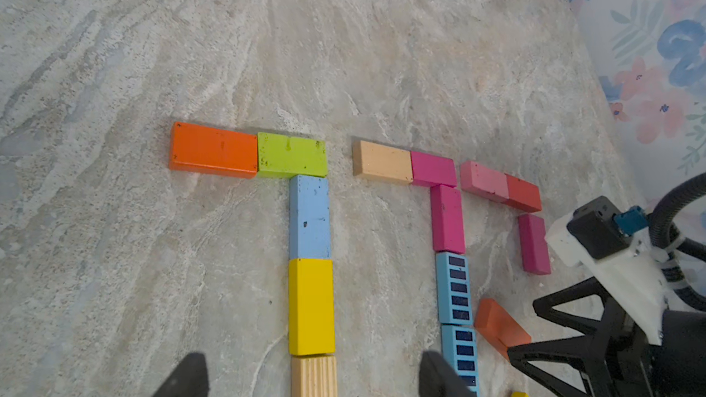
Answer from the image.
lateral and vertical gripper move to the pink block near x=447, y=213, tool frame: 12.9 centimetres to the right; 12.6 centimetres down.
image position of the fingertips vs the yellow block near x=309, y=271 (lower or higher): Lower.
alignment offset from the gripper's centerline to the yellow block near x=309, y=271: 0.4 centimetres to the left; 10.8 centimetres down.
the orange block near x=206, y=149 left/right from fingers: 7.7 centimetres to the left.
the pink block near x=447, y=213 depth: 36.6 centimetres.
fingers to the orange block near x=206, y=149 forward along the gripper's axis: 17.6 centimetres.
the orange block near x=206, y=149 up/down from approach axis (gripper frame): 2.9 centimetres down.
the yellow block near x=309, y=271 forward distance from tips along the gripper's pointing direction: 14.7 centimetres.
